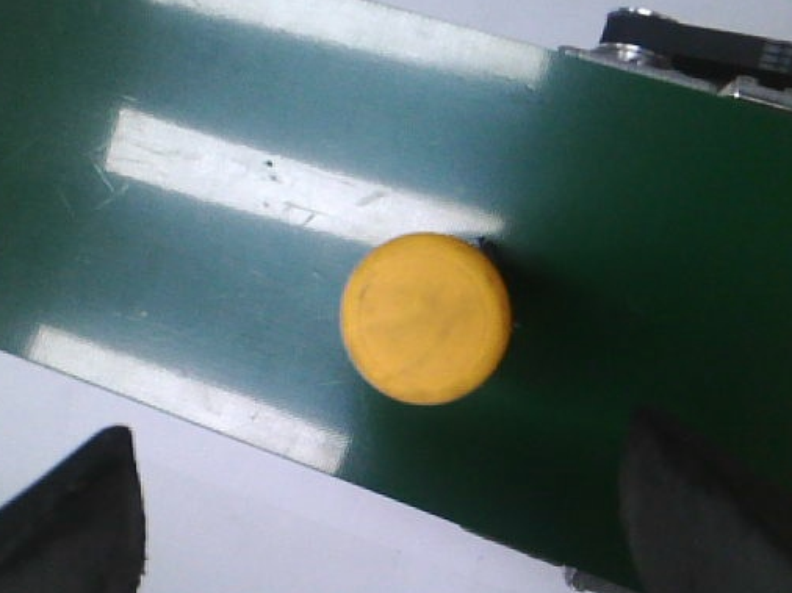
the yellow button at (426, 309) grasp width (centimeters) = 4
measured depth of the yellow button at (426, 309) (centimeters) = 17
